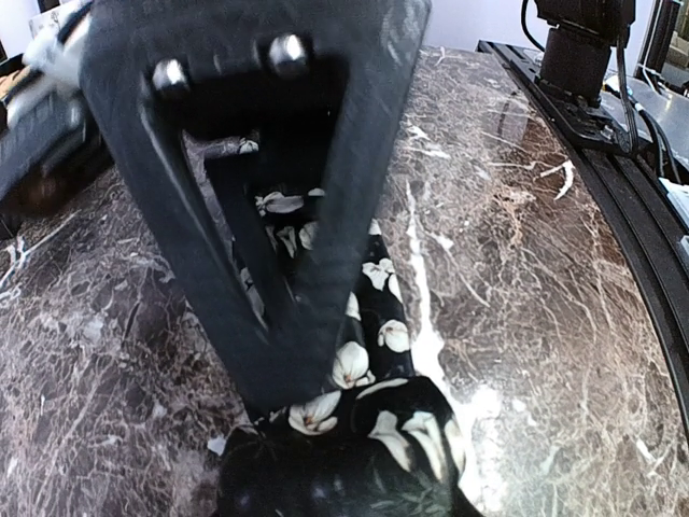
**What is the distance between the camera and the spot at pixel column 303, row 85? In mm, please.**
62 millimeters

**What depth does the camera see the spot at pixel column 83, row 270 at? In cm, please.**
15.3 centimeters

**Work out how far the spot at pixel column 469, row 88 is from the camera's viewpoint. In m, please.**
0.294 meters

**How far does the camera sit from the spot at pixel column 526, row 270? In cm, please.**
14.8 centimeters

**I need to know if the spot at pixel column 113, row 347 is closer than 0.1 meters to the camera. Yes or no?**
No

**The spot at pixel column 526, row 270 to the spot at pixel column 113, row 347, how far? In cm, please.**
17.6 centimeters

